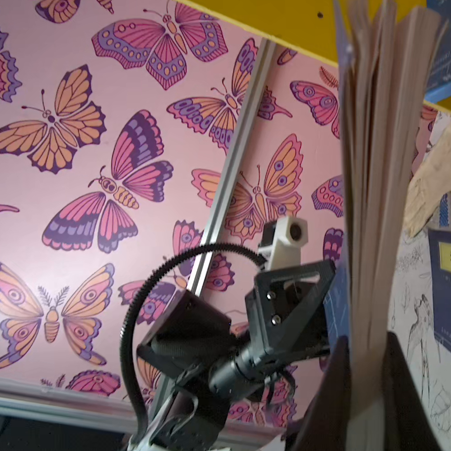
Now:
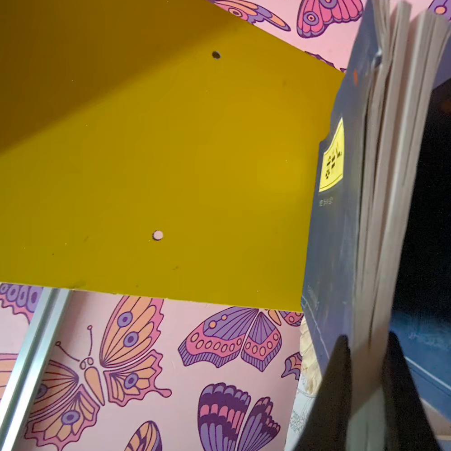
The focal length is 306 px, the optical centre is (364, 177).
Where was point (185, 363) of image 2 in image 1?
[316, 207]
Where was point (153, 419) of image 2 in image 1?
hidden
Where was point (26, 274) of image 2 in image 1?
[256, 23]
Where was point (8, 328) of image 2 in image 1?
[215, 156]
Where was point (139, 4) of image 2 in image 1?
out of view
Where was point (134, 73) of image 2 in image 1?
out of view
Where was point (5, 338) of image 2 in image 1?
[214, 162]
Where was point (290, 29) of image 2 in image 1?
out of view
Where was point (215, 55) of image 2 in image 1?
out of view
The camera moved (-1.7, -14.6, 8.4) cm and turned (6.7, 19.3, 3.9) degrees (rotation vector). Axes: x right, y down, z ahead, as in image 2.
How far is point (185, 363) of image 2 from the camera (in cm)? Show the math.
In image 1: (316, 207)
Lens distortion: small, but non-square pixels can throw off triangulation
Depth by eye ≈ 53.3 cm
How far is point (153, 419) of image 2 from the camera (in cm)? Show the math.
In image 1: hidden, so can't triangulate
Depth by eye ≈ 50.6 cm
